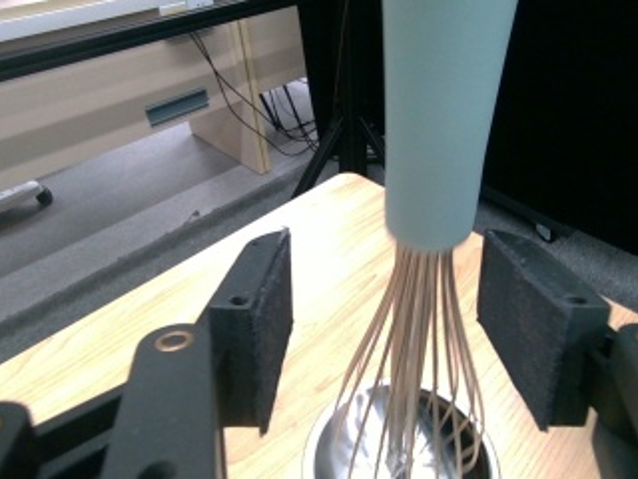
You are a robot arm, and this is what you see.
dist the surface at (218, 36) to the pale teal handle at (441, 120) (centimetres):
143.2
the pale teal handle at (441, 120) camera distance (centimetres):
9.2
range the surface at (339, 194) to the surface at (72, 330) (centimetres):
35.0
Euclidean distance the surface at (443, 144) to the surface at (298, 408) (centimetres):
32.4
